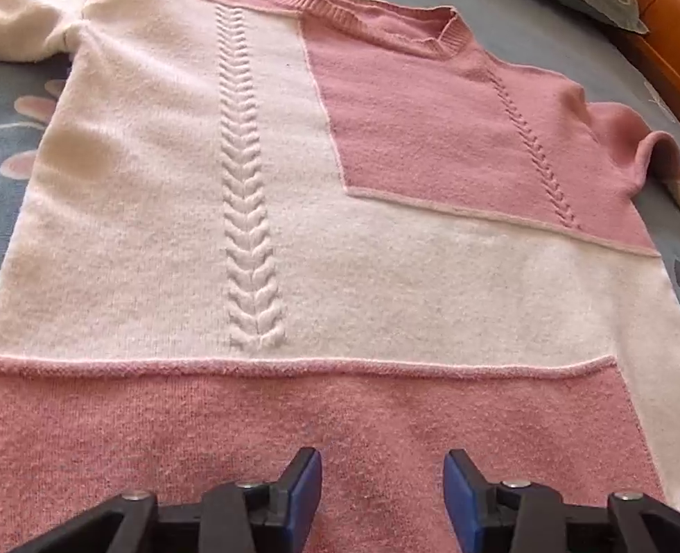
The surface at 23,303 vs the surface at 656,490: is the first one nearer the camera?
yes
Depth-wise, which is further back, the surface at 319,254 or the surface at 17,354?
the surface at 319,254
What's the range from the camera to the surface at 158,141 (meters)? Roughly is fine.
0.23m
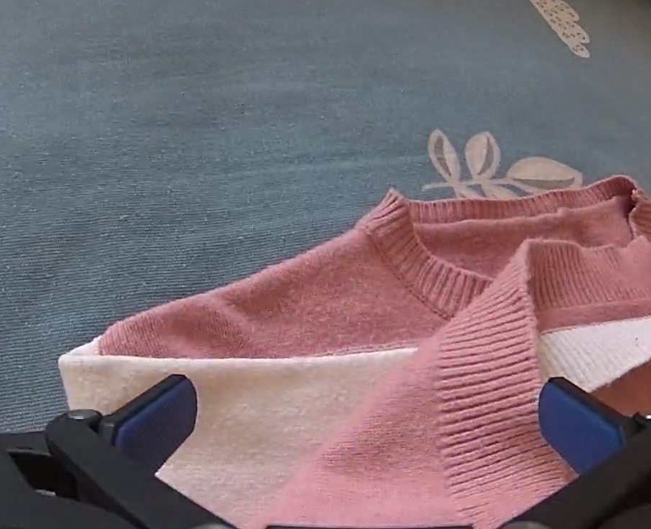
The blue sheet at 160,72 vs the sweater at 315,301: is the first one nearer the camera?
no
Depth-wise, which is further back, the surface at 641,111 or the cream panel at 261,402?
the surface at 641,111
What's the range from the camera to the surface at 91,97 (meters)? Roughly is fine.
0.26m
